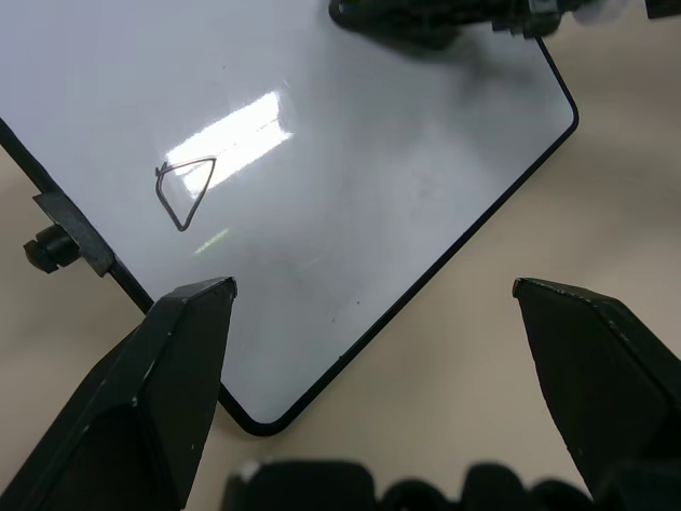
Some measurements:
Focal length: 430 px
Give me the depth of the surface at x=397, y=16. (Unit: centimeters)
19.2

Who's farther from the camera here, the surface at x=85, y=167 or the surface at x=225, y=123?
surface at x=225, y=123

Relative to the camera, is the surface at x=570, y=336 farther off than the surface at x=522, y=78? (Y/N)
N

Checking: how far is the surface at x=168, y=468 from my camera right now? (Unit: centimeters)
6.5

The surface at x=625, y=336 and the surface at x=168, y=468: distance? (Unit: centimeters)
7.5

